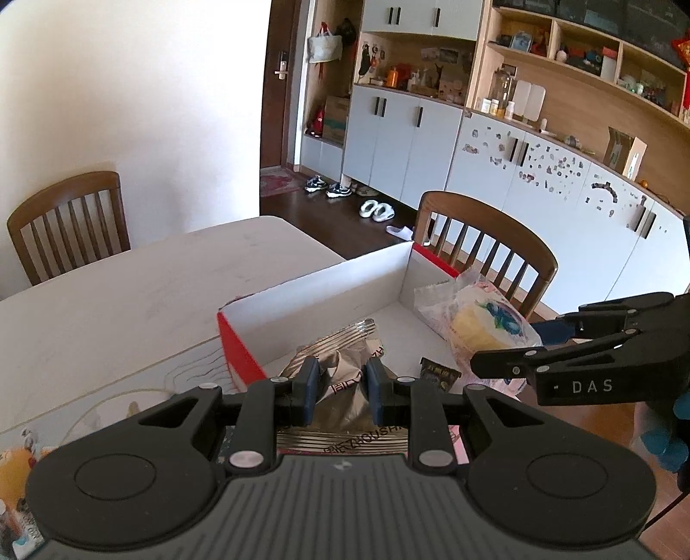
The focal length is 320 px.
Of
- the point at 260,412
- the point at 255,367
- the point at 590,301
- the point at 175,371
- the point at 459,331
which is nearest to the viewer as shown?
the point at 260,412

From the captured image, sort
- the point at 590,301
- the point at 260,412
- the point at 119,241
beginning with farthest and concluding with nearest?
1. the point at 590,301
2. the point at 119,241
3. the point at 260,412

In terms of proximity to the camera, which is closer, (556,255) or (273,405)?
(273,405)

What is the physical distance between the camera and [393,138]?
2.067m

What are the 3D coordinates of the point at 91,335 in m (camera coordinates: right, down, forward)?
(-0.351, 0.066, 0.353)

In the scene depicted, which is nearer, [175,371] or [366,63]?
[175,371]

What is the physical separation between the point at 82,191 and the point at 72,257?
244mm

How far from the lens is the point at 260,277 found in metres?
0.502

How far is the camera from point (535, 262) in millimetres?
719

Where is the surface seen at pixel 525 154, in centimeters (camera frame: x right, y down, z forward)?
(99.5, -72.2, 144.2)

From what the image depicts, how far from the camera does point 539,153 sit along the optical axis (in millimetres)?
1380

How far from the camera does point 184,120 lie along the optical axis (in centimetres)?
95.0

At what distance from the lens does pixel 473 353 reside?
19.5 centimetres

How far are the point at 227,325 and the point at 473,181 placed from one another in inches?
73.03

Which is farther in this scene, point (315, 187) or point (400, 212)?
point (315, 187)

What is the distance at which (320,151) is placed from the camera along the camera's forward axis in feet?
8.867

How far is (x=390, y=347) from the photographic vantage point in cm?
41.7

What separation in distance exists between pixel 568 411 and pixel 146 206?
2015mm

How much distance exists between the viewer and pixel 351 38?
2.218 meters

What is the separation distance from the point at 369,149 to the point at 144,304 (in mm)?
2200

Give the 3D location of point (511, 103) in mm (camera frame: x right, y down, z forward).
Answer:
(1040, -1132, 1544)

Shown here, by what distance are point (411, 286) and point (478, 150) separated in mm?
1590

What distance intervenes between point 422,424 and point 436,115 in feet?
6.873
